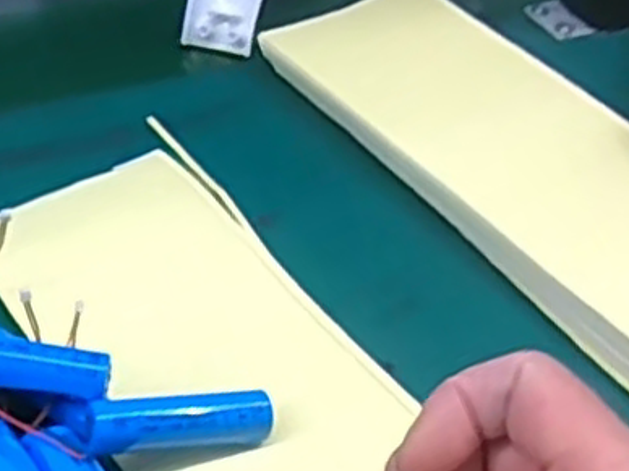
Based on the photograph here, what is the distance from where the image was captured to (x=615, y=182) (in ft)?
1.67

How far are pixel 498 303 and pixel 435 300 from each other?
0.089 ft

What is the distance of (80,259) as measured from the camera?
1.442 feet

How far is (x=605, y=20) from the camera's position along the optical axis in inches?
25.06

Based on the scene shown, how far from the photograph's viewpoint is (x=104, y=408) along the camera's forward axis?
34.7 cm

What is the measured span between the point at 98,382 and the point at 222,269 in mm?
104

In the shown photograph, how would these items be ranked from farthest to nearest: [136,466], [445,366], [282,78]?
[282,78] → [445,366] → [136,466]

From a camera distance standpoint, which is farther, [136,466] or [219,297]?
[219,297]

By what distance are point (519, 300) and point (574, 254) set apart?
0.11 metres

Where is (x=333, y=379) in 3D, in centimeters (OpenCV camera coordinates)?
(0.7, 5.8, 40.1)

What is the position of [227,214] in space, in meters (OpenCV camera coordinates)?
(-0.040, -0.009, 0.466)

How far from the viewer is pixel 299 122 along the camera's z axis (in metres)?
0.52

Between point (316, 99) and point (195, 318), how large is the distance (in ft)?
0.49

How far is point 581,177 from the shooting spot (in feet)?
1.71

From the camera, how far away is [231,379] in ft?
1.33

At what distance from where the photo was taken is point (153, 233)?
1.493 feet

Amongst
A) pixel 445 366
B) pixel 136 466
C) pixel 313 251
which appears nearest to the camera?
pixel 136 466

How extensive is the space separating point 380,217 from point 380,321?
66mm

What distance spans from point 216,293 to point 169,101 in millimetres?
144

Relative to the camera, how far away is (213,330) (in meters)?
0.42

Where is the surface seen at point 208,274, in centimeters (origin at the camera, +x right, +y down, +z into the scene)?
(-4.6, 1.7, 44.0)

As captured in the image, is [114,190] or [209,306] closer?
[209,306]

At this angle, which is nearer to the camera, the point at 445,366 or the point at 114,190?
the point at 445,366
